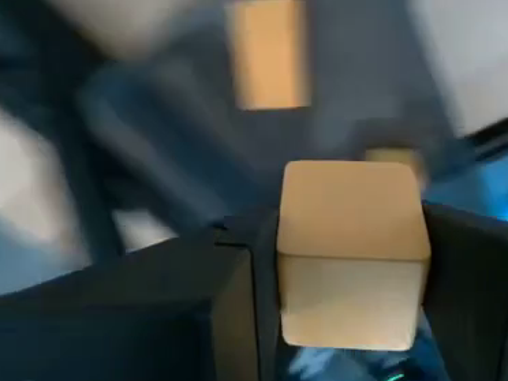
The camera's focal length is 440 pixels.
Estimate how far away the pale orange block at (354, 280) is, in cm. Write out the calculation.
Physical span ≈ 4.3 cm
Opposite edges: (354, 161), (354, 348)
Apparent span = 348 - 161 = 187 px
Distance = focal length * physical span / apparent span = 440 * 4.3 / 187 = 10.1 cm
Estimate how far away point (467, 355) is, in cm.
8.0
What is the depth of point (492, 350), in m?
0.072
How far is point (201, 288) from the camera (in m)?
0.048
